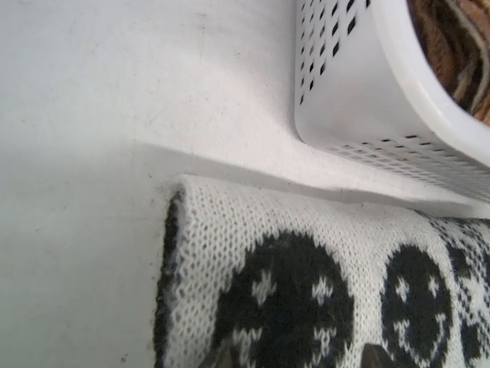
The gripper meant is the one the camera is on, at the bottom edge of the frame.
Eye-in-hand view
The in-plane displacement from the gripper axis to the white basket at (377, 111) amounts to 1.6 inches right and 2.3 inches up.
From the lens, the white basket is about 4.9 inches away.
